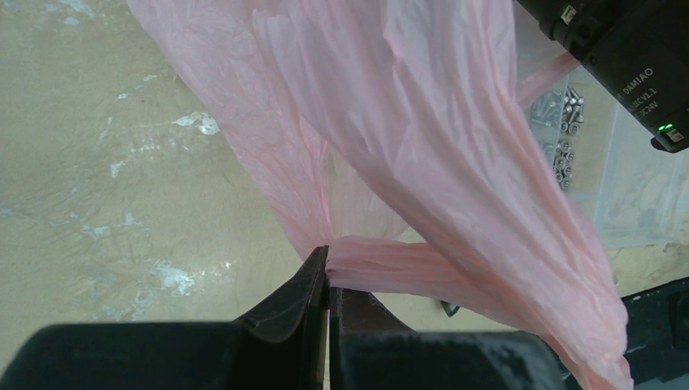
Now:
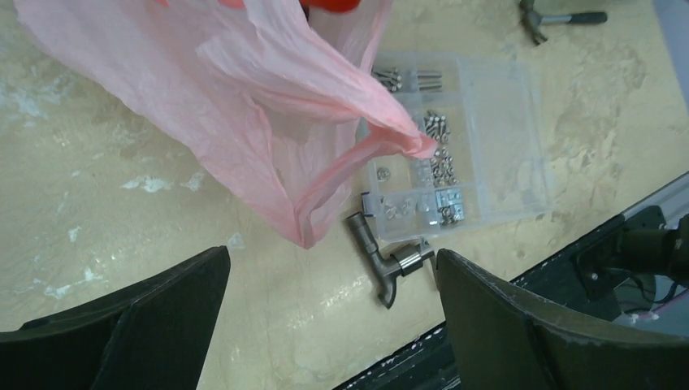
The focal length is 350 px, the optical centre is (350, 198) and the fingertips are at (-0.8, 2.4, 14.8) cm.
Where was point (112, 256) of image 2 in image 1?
[156, 202]
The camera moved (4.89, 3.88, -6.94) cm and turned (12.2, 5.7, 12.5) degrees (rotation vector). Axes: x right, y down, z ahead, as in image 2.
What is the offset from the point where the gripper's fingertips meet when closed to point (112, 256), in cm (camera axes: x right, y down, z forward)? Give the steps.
Match in image 1: (156, 202)
Lens distortion: small
With the camera's turn undone = (156, 202) rotated by (-12.2, -5.7, -12.5) degrees = (113, 331)
Parallax in y = 331 - 256 = 75 px
Pixels from centre = 331 - 198 = 133 px
Depth = (focal length * move down - pixels from centre * move ahead) / parallax = (350 * 3.88 - 133 * (-6.94)) / 75 = (1358 - (-923.02)) / 75 = 2281.02 / 75 = 30.4 cm
Right of the camera: about -20.9 cm
Down from the camera: about 5.1 cm
From the fingertips = (right, down, depth) - fingertips = (-20.9, 5.1, 30.4) - (-0.8, 2.4, 14.8) = (-20.1, 2.7, 15.6) cm
Between the fingers? no
